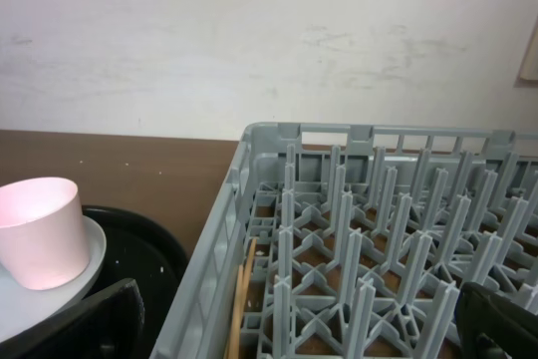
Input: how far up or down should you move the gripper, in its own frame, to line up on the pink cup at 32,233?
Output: 75 mm down.
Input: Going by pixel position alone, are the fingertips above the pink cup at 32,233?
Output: No.
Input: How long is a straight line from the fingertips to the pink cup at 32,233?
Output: Roughly 263 mm.
